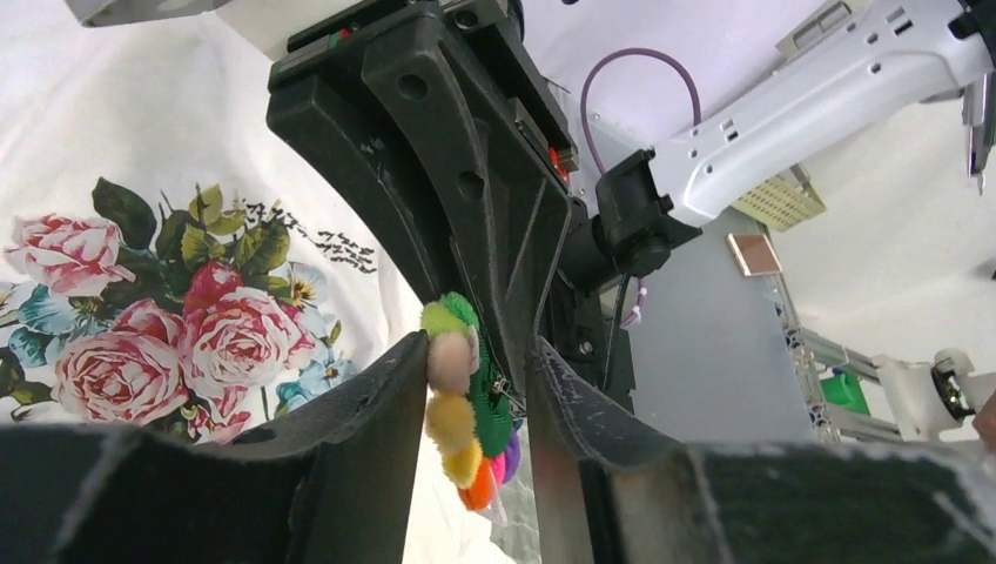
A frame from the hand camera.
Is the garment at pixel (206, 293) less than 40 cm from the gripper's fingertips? yes
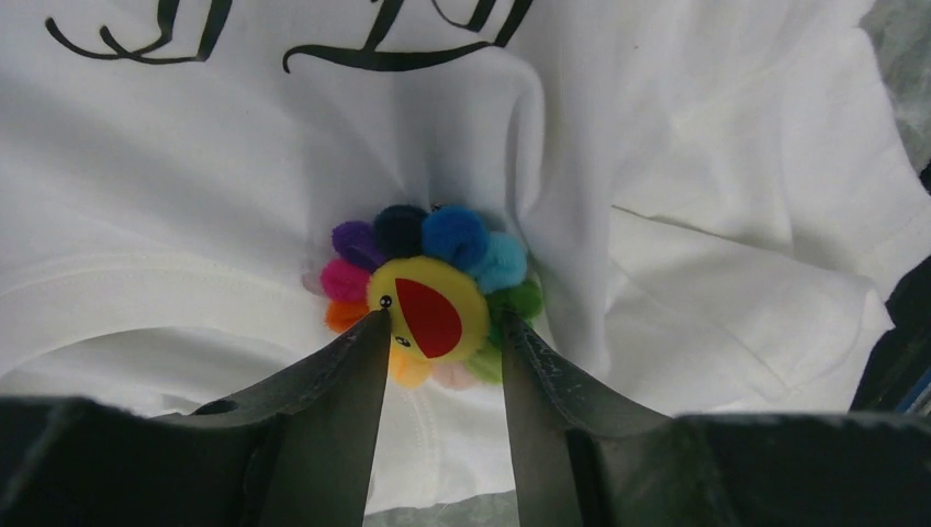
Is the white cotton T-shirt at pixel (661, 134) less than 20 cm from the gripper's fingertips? yes
